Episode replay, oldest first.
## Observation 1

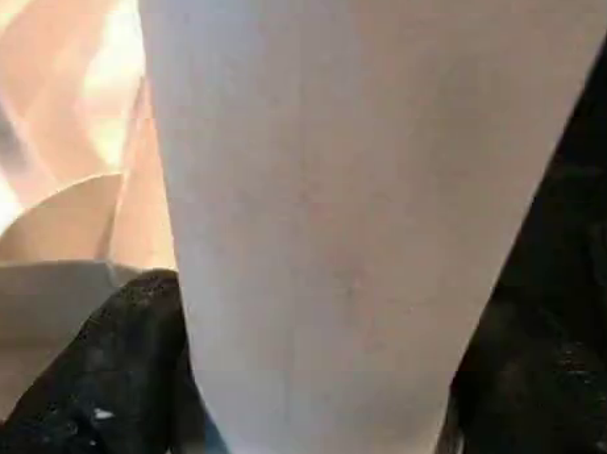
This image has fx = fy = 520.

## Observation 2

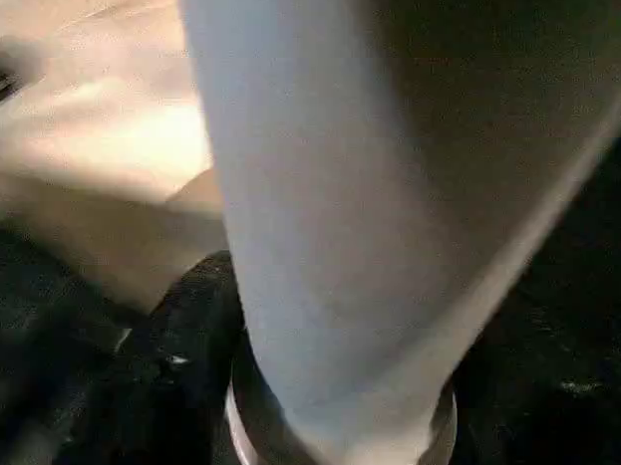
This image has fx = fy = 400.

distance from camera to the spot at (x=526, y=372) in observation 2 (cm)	7
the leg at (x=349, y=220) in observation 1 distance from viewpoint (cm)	5
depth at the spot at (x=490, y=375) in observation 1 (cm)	8
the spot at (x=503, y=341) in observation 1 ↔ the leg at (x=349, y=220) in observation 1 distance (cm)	4
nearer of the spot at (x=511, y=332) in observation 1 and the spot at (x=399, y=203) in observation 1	spot at (x=399, y=203) in observation 1
